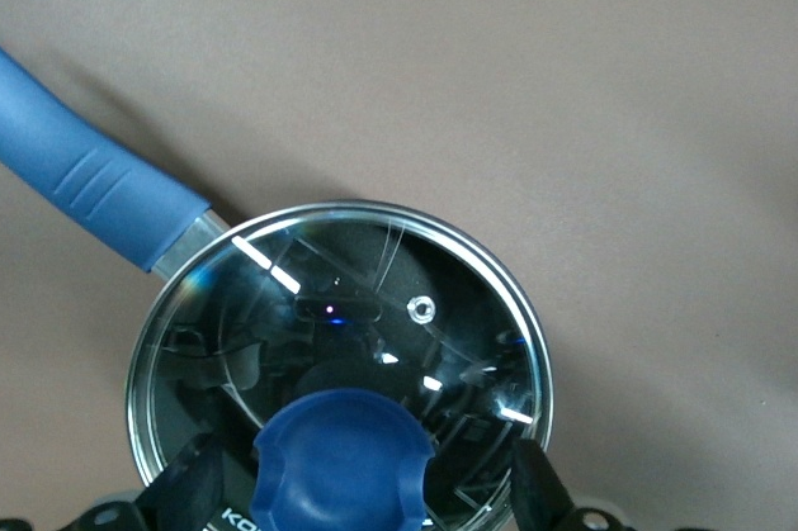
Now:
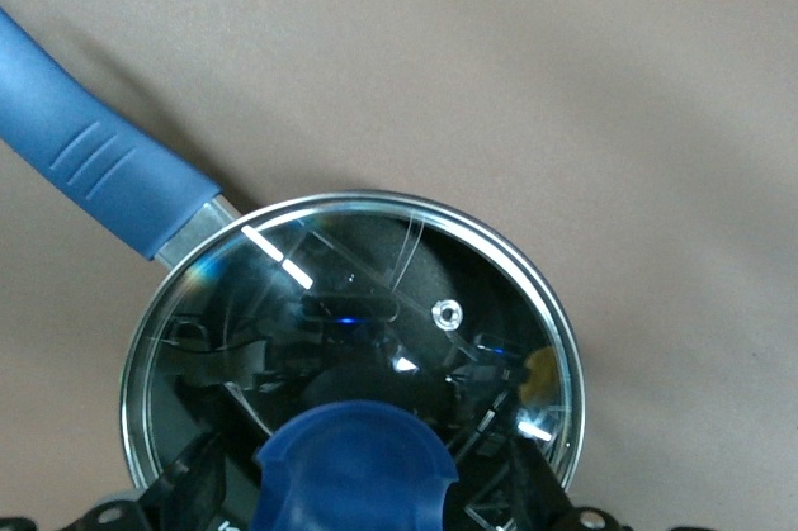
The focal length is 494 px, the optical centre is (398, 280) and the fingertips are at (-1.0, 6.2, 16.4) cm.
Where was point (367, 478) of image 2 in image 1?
[353, 458]
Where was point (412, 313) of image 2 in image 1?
[395, 311]
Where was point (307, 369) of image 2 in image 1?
[299, 366]
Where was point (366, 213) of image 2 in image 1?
[343, 221]
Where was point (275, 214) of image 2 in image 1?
[263, 225]
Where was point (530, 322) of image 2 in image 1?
[498, 313]
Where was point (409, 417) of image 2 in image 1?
[388, 402]
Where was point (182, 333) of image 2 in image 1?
[180, 341]
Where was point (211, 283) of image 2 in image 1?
[205, 291]
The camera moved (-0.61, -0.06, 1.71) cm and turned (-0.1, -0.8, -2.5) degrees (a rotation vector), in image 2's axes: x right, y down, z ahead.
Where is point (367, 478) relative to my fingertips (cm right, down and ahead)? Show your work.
In image 1: (353, 458)
Lens distortion: small
Corrected for the turn = (353, 458) rotated by (0.1, 0.8, 2.5) degrees = (352, 455)
Parallax in y = 455 − 478 = -23 px
Pixels from centre = 455 − 280 = 175 px
Depth = (focal length × move down − pixels from centre × move ahead) ÷ parallax = (494 × (-0.06) − 175 × 1.71) ÷ (-23) = (-29.64 − 299.25) ÷ (-23) = -328.89 ÷ (-23) = 14.3 cm
Right of the camera = (x − centre x) × depth ÷ focal length = (367 − 398) × 14.3 ÷ 494 = -0.9 cm
Down from the camera = (y − centre y) × depth ÷ focal length = (478 − 280) × 14.3 ÷ 494 = 5.7 cm
From the fingertips = (right, down, depth) − fingertips = (-0.9, 5.7, 14.3) − (-1.0, 6.2, 16.4) = (0.1, -0.5, -2.1) cm
Between the fingers? yes
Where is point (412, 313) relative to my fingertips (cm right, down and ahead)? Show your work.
In image 1: (395, 311)
Lens distortion: small, but the shift is too small to rely on once the turn is undone
Depth by eye ≈ 19.4 cm
Right of the camera = (x − centre x) × depth ÷ focal length = (412 − 398) × 19.4 ÷ 494 = 0.5 cm
Down from the camera = (y − centre y) × depth ÷ focal length = (313 − 280) × 19.4 ÷ 494 = 1.3 cm
From the fingertips = (right, down, depth) − fingertips = (0.5, 1.3, 19.4) − (-1.0, 6.2, 16.4) = (1.5, -4.9, 3.0) cm
Between the fingers? no
